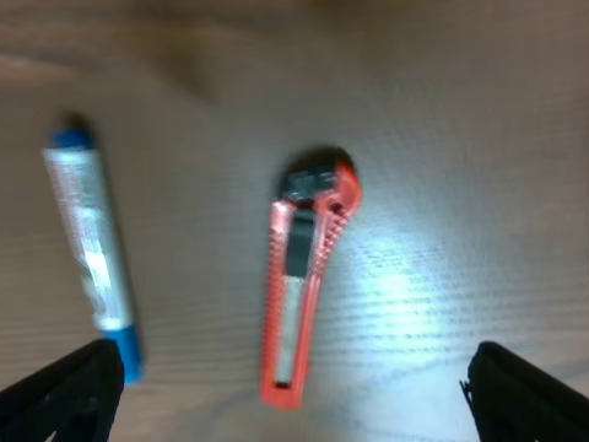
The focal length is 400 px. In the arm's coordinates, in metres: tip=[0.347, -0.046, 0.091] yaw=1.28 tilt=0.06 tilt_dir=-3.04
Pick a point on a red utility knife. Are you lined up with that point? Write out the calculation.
Red utility knife: pixel (319, 194)
Going straight down, the gripper lands at: (294, 221)
Offset right in the image ≈ 0.011 m
Offset up in the image ≈ 0.013 m
Image right, in the arm's axes = (cos(yaw), sin(yaw)) = (cos(1.28), sin(1.28)) = (0.287, 0.958)
Image up, in the arm's axes = (-sin(yaw), cos(yaw)) = (-0.958, 0.287)
Move = offset right × image right + offset up × image up = 0.011 × (0.287, 0.958) + 0.013 × (-0.958, 0.287) = (-0.009, 0.014) m
New position = tip + move = (0.347, -0.046) + (-0.009, 0.014) = (0.338, -0.032) m
Distance to move = √((-0.009)² + 0.014²) = 0.017 m
Lined up (within 0.02 m)? 0.017 < 0.02, so yes
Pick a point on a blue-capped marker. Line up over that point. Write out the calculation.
Blue-capped marker: pixel (71, 155)
Going straight down, the gripper lands at: (294, 221)
Offset right in the image ≈ -0.092 m
Offset up in the image ≈ 0.029 m
Image right, in the arm's axes = (cos(yaw), sin(yaw)) = (cos(1.28), sin(1.28)) = (0.287, 0.958)
Image up, in the arm's axes = (-sin(yaw), cos(yaw)) = (-0.958, 0.287)
Move = offset right × image right + offset up × image up = -0.092 × (0.287, 0.958) + 0.029 × (-0.958, 0.287) = (-0.054, -0.080) m
New position = tip + move = (0.347, -0.046) + (-0.054, -0.080) = (0.293, -0.126) m
Distance to move = √((-0.054)² + (-0.080)²) = 0.097 m
Lined up before the move (within 0.02 m)? 0.097 ≥ 0.02, so no
